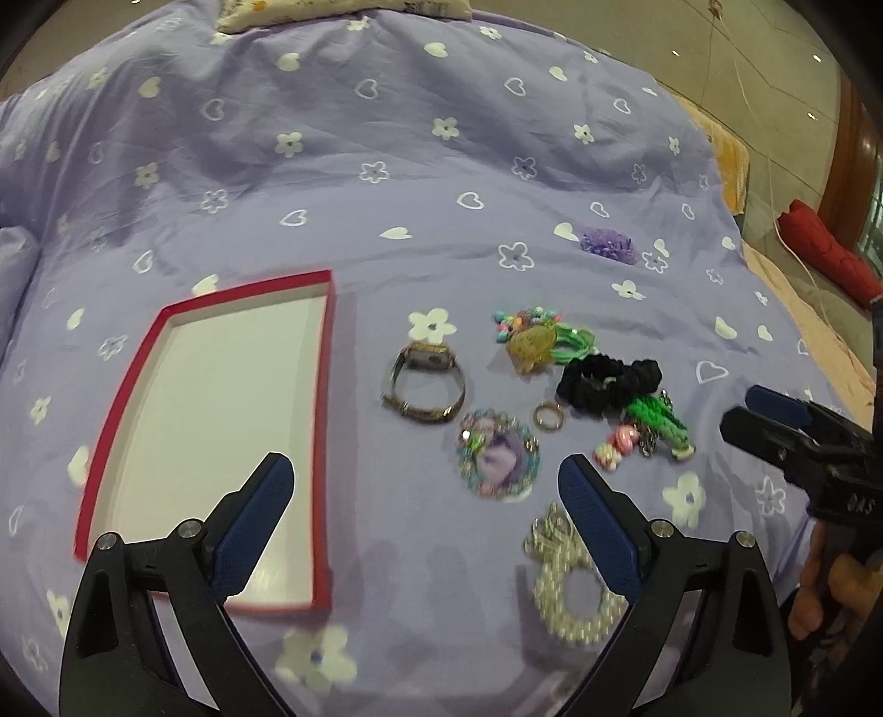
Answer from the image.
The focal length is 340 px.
**Determine the physical width of the gold square-faced wristwatch.**
A gripper closing on the gold square-faced wristwatch needs an opening of about 6.0 cm.

**Measure the straight-line distance from the black scrunchie located at (596, 384) to the gold square-faced wristwatch located at (424, 357).**
The distance of the black scrunchie located at (596, 384) from the gold square-faced wristwatch located at (424, 357) is about 13.4 cm.

